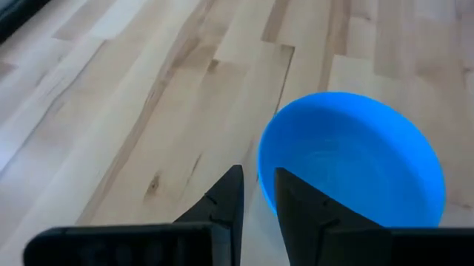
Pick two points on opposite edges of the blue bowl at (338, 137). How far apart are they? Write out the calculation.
Physical size ≈ 11.5 cm
Edge pixels: (259, 146), (441, 169)
Apparent size = √((441 − 259)² + (169 − 146)²) = 183 px
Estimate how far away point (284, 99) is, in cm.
24.2
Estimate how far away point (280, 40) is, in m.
0.285
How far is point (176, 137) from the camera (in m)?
0.226
